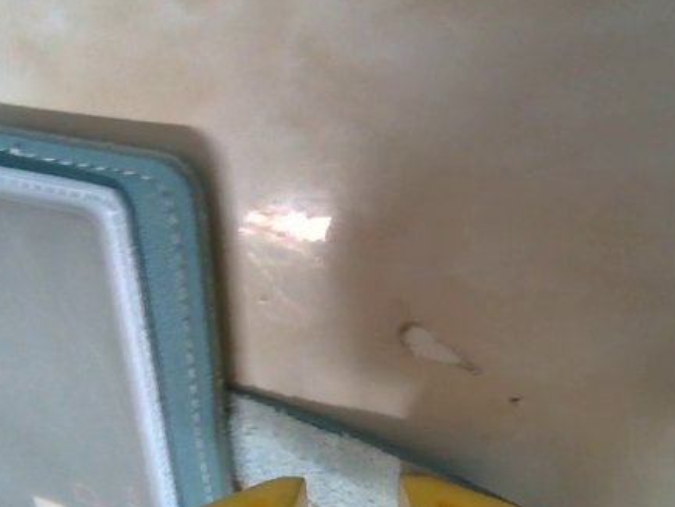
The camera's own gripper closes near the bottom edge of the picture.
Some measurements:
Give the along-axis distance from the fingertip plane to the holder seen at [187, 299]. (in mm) 8 mm
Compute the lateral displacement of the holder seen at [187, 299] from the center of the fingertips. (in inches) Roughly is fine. left: 1 in
